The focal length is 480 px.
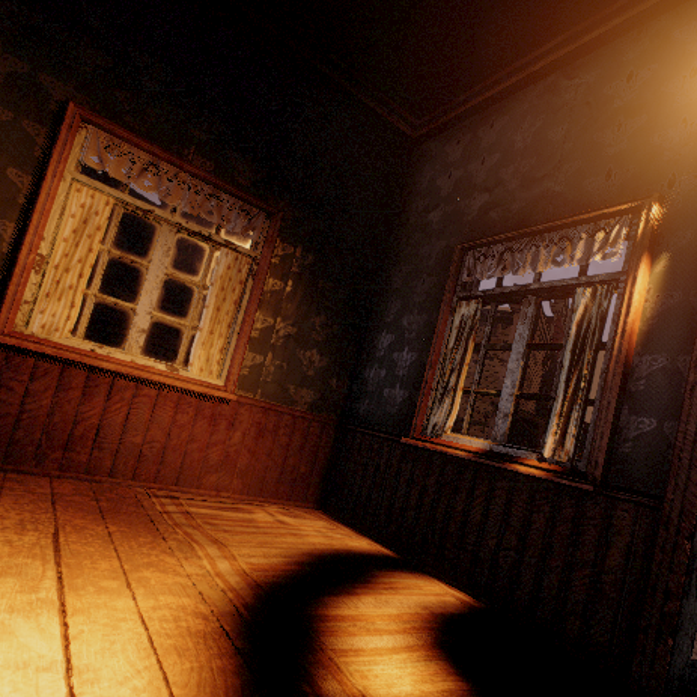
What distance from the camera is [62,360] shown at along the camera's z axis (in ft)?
11.5

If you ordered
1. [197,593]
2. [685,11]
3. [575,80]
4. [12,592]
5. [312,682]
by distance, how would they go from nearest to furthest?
1. [312,682]
2. [12,592]
3. [197,593]
4. [685,11]
5. [575,80]

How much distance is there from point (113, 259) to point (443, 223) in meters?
53.6

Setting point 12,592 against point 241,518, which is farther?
point 241,518

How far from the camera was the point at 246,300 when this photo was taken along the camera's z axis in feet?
13.6

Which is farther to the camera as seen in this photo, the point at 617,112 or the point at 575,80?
the point at 575,80

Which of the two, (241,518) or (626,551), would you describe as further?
(241,518)

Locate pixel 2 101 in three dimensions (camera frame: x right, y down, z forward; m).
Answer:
(-2.15, -1.52, 3.42)

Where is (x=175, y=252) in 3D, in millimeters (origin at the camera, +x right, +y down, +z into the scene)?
(-24402, -13409, 73628)

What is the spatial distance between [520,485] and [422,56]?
11.7 ft

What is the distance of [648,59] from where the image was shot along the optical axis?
299 centimetres

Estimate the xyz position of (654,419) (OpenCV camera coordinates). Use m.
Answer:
(1.53, 0.35, 2.24)

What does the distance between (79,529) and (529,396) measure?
8.56 feet

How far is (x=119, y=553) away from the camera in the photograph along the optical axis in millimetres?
2276

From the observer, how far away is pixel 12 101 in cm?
345

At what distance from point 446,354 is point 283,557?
186 centimetres

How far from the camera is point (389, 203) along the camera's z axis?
16.2 ft

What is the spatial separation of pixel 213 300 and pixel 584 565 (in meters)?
3.21

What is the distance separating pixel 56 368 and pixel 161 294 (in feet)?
191

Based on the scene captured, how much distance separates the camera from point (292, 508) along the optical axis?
13.6ft

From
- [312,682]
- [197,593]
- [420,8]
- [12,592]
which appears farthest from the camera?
[420,8]

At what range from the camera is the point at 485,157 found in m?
4.06

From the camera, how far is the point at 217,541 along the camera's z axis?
2683 mm
